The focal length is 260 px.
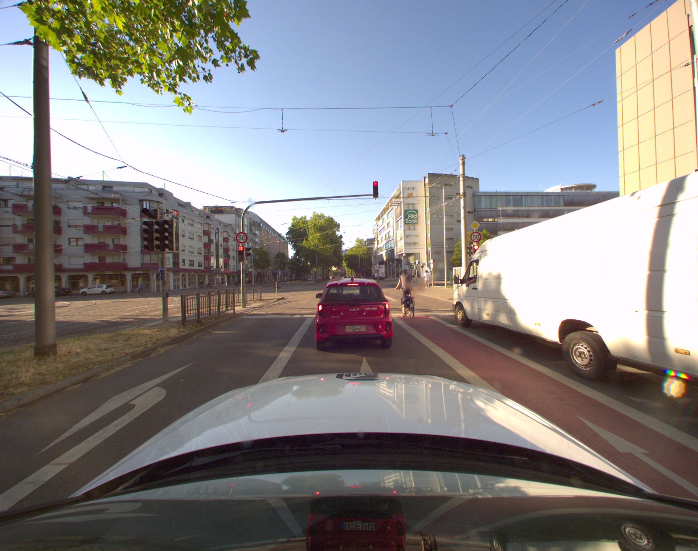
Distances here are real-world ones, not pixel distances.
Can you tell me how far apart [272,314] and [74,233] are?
49.1 metres

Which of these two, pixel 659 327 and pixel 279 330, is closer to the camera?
pixel 659 327

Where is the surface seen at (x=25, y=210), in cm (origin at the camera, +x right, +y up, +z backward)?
(-4634, 884, -3689)

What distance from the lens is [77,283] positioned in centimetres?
4251

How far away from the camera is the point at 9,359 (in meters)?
4.61

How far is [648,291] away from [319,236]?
204 ft

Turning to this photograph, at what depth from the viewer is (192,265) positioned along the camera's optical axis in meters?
53.7

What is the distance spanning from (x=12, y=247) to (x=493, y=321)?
6173cm

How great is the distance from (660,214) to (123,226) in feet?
180

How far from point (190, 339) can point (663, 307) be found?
853 centimetres

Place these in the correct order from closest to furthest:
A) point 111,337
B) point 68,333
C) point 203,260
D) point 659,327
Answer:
point 659,327 → point 111,337 → point 68,333 → point 203,260

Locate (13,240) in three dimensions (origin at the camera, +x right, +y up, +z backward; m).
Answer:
(-49.53, 4.80, -38.00)

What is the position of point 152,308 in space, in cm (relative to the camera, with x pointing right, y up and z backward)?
(-1190, -202, -1541)

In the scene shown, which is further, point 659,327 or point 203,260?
point 203,260

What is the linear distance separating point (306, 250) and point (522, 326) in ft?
195

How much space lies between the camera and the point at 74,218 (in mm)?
39479

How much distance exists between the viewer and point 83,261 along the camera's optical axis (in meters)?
39.6

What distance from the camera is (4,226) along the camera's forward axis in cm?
3781

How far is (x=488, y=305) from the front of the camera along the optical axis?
633 centimetres

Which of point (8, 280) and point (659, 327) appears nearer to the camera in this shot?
point (659, 327)

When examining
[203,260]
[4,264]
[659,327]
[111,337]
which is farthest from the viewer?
[203,260]

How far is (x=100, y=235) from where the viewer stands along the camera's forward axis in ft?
132

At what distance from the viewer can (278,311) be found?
11.4m
